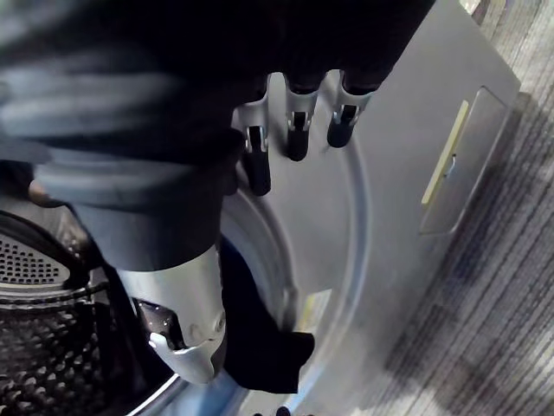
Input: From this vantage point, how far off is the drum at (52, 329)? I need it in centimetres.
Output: Roughly 45.7 centimetres.
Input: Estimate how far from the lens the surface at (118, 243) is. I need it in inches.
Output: Roughly 2.6 inches.
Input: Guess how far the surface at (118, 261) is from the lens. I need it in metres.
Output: Roughly 0.070 metres.
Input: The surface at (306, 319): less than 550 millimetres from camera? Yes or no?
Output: Yes.
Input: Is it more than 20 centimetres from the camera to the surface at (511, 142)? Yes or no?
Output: Yes.
